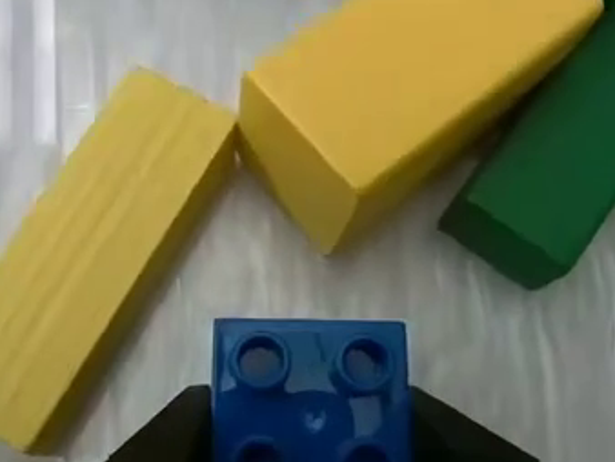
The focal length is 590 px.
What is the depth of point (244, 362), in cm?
9.2
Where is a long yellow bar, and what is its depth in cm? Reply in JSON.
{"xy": [20, 355], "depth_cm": 10.0}
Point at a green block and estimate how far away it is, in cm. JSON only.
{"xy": [526, 213], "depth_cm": 10.9}
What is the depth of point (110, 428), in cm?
11.1
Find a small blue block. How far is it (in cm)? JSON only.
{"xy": [312, 401], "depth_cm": 9.0}
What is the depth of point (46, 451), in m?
0.106
